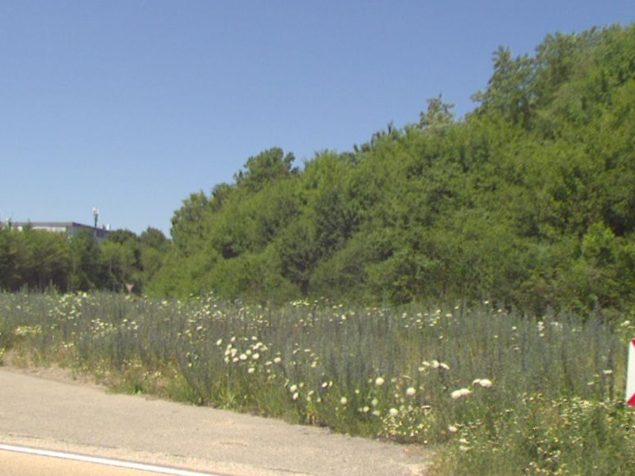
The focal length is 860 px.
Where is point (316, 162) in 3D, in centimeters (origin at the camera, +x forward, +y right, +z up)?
(6482, -19, 535)

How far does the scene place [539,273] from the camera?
35.4 meters

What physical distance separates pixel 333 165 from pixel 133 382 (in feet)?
168

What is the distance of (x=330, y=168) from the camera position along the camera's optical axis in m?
61.5

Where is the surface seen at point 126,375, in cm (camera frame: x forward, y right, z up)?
(1397, -318, -222)

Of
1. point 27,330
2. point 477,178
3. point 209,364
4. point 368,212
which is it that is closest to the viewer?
point 209,364

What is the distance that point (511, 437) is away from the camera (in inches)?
279

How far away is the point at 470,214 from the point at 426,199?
2883 millimetres

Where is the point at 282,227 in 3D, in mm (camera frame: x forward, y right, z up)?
(58399, -2423, 662)

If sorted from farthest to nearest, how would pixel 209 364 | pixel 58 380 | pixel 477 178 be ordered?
1. pixel 477 178
2. pixel 58 380
3. pixel 209 364

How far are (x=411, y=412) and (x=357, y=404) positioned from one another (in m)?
0.59

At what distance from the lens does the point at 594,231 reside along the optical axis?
34.6m

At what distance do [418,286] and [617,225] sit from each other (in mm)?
10837

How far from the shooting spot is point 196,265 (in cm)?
6634

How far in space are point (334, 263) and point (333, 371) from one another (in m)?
36.9

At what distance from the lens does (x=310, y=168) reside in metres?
64.0

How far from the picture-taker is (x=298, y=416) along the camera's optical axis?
997 cm

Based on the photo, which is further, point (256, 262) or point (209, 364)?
point (256, 262)

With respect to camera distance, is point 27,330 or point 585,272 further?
point 585,272

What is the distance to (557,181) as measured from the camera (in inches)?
1432

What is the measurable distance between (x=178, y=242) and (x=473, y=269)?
1636 inches

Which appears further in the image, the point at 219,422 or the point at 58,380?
the point at 58,380

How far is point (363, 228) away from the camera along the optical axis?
47.8 meters
